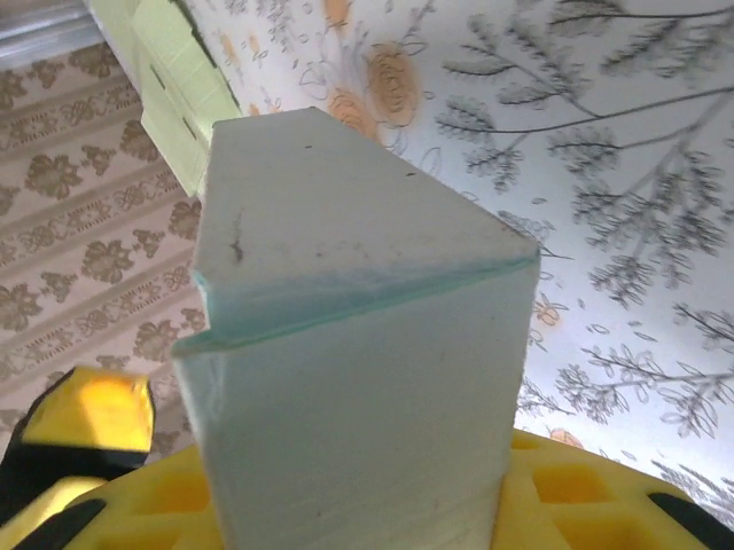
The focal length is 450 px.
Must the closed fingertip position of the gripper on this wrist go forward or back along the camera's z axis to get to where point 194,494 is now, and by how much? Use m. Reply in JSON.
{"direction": "back", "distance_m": 0.021}

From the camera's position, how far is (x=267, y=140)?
10.5cm

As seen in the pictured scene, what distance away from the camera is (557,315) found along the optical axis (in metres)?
0.152

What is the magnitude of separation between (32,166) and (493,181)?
0.727 metres

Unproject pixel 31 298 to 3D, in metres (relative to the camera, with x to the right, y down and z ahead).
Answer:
(-0.480, 0.034, 0.626)

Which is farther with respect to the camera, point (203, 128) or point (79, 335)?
point (79, 335)

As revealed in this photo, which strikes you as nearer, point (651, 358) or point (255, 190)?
point (255, 190)

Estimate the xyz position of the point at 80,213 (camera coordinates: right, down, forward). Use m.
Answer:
(-0.428, -0.090, 0.656)

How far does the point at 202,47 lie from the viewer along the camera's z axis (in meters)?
0.303

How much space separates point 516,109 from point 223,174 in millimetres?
84

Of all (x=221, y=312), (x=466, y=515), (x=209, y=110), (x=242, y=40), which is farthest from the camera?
(x=209, y=110)

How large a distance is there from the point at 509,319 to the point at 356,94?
0.151 m

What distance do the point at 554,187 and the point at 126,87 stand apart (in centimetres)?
75.4

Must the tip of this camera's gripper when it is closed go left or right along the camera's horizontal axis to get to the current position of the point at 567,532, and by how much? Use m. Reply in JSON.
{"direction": "right", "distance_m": 0.024}

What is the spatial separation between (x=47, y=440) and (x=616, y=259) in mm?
257

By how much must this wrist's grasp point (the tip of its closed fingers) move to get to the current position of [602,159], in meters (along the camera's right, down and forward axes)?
(0.056, -0.064, 0.016)

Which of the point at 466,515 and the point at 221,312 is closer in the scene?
the point at 221,312

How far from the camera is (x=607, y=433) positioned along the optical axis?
163mm

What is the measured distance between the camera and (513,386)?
0.199ft

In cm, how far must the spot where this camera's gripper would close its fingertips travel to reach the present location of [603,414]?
10.6

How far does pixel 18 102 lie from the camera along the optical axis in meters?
0.630

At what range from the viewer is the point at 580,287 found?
13.7 cm

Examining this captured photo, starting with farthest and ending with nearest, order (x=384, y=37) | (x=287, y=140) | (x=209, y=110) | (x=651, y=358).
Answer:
(x=209, y=110) > (x=384, y=37) > (x=651, y=358) > (x=287, y=140)

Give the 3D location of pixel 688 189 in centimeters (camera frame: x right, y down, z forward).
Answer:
(7.0, -1.9, 9.7)

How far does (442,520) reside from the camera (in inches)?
2.61

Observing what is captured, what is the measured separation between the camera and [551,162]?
123 mm

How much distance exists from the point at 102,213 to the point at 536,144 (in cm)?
70.7
